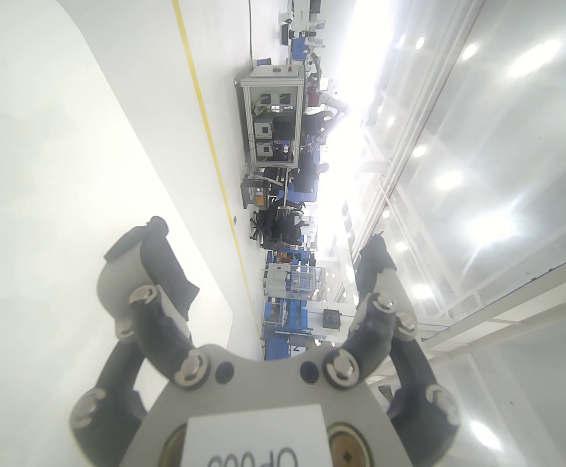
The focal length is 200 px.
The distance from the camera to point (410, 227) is 546.2 centimetres.
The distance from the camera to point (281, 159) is 354.9 centimetres.
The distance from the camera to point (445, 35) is 367.2 centimetres.
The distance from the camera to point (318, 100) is 300.6 centimetres.
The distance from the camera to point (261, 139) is 319.9 centimetres.
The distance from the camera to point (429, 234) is 502.8 centimetres.
